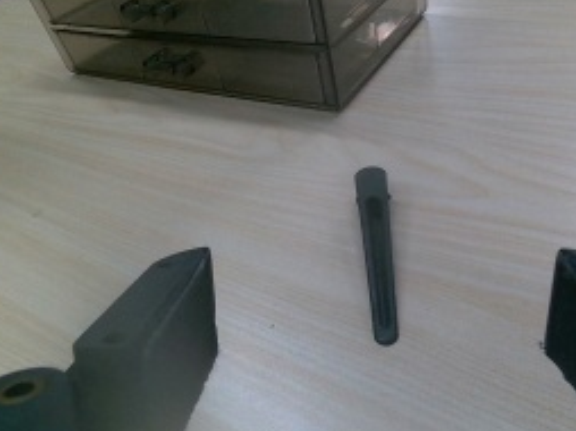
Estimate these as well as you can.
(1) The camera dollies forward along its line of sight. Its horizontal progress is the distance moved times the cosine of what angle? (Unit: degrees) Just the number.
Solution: 41
